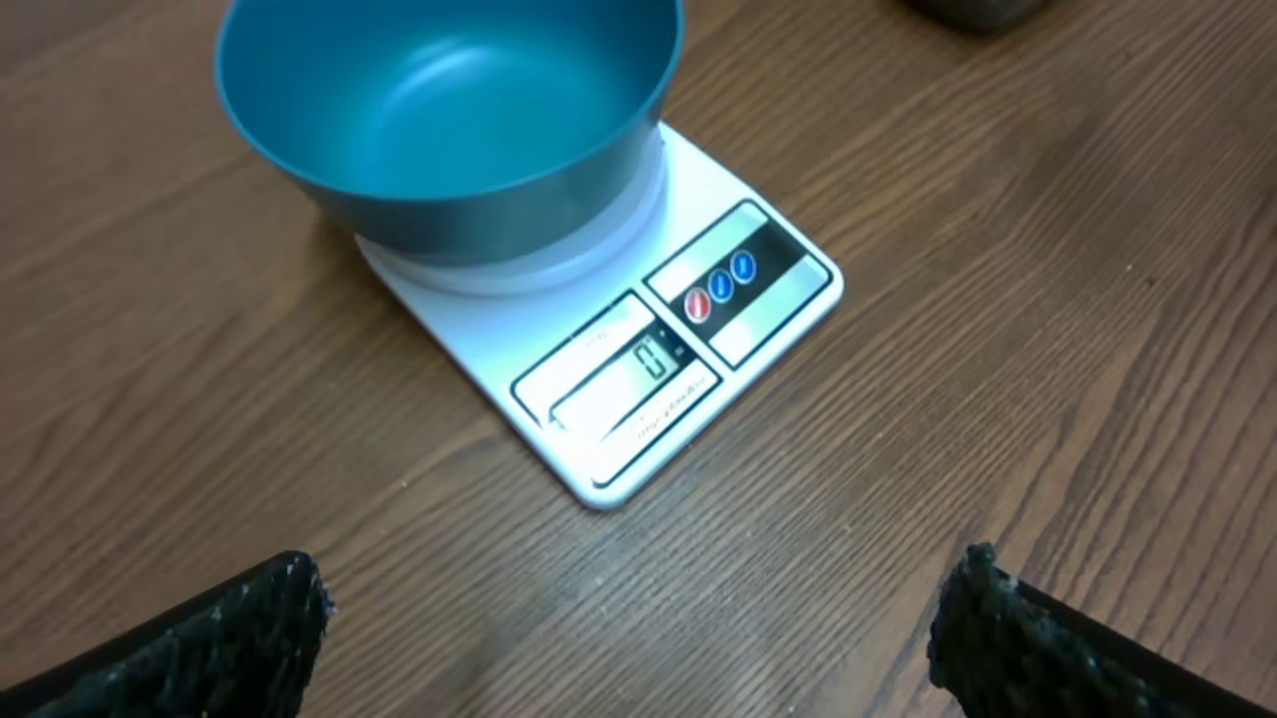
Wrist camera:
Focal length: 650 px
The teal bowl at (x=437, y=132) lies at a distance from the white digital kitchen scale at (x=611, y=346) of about 12.7 cm.
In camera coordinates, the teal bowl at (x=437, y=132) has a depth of 28.9 cm.
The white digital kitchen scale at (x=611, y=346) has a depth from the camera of 26.4 cm.
